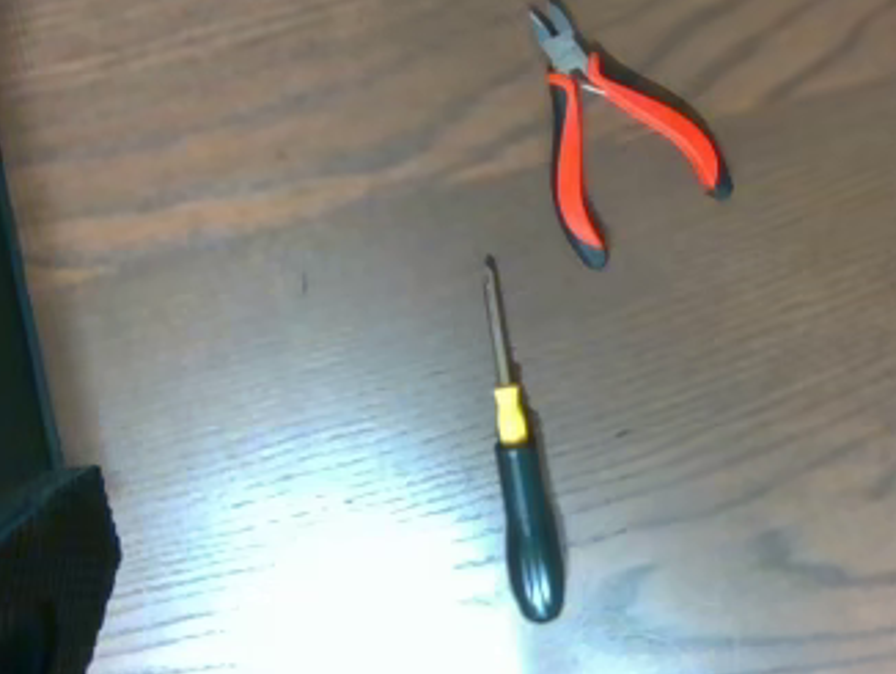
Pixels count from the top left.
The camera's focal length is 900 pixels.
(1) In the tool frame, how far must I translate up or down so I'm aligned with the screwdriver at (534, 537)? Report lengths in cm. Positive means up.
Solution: -20.4
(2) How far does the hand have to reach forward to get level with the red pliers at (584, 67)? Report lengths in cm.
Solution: 28.5
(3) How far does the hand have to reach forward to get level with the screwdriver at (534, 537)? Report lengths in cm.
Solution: 20.9
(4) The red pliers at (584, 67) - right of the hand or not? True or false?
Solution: True.
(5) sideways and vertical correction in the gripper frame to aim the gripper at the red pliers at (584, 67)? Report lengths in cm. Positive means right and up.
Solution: 2.0, -2.6
